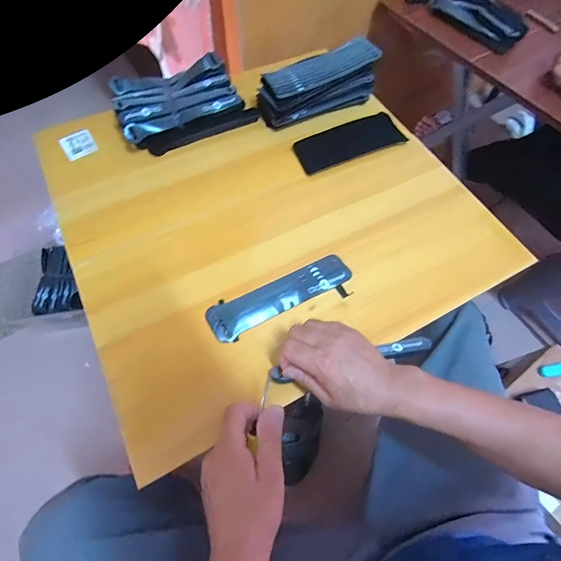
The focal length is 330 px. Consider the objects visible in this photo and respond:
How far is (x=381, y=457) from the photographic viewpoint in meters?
0.477

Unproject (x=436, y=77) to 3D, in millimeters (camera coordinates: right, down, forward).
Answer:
(627, -815, 1336)

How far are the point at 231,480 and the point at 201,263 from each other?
0.293 metres

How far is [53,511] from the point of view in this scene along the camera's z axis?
0.348 meters

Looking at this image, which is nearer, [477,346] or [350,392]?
[350,392]

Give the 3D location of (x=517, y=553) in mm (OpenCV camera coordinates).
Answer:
(203, 233, 285)

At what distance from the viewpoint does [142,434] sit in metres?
0.377

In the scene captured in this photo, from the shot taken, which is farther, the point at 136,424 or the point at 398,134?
the point at 398,134

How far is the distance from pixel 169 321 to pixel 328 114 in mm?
459

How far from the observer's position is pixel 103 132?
0.577 metres

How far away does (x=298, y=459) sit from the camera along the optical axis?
2.541 feet

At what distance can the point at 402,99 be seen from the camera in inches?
59.93

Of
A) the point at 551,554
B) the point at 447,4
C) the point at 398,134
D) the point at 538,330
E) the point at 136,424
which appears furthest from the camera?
the point at 538,330

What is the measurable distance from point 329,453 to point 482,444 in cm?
53.8

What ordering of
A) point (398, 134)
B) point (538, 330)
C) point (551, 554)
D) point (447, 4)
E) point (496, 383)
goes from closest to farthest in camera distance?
1. point (551, 554)
2. point (496, 383)
3. point (398, 134)
4. point (447, 4)
5. point (538, 330)

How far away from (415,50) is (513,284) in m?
0.997

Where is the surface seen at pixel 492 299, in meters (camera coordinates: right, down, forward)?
(0.636, 0.057, 0.998)

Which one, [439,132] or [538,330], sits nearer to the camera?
[538,330]

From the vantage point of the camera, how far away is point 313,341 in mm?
358

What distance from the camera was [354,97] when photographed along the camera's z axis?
0.611 m

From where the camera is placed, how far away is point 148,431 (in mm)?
379

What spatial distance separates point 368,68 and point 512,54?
34.0 cm

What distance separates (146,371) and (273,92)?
0.469 metres
